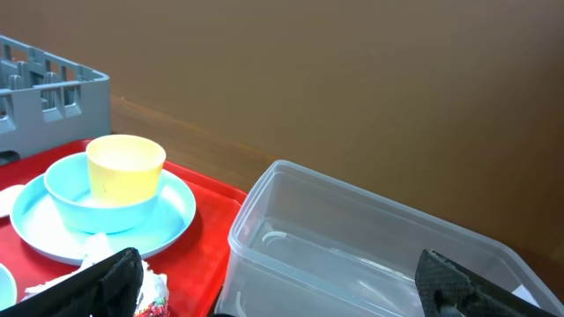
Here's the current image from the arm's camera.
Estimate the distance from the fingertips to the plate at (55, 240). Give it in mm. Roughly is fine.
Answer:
292
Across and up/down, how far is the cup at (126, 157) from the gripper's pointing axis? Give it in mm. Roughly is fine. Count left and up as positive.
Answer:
(+166, -56)
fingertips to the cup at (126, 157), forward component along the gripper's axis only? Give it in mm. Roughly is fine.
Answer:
205
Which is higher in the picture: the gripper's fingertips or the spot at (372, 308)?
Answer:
the gripper's fingertips
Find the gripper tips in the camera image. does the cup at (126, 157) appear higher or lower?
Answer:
higher
